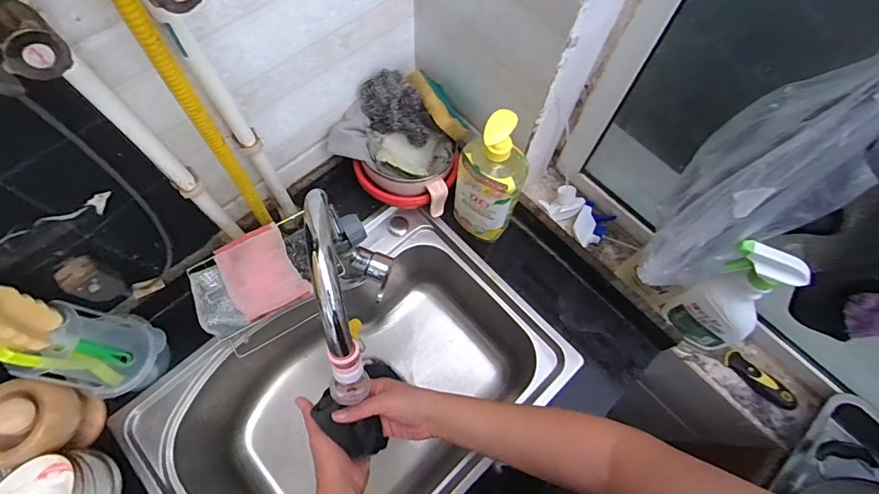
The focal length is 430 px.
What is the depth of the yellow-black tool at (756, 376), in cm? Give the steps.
Edge pixels: (724, 355), (796, 407)
True span parallel to the image plane ≈ 13.7 cm
Span in the image = √((796 - 724)² + (407 - 355)²) = 89 px
Depth = focal length × true span / span in the image = 430 × 13.7 / 89 = 66.2 cm
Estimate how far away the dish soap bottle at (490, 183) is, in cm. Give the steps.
Edge pixels: (513, 111), (472, 235)
True span parallel to the image plane ≈ 19.3 cm
Span in the image = √((513 - 472)² + (235 - 111)²) = 131 px
Depth = focal length × true span / span in the image = 430 × 19.3 / 131 = 63.4 cm
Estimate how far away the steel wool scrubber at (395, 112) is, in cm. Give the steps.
Edge pixels: (383, 68), (421, 146)
True span parallel to the image plane ≈ 13.6 cm
Span in the image = √((421 - 383)² + (146 - 68)²) = 87 px
Depth = focal length × true span / span in the image = 430 × 13.6 / 87 = 67.2 cm
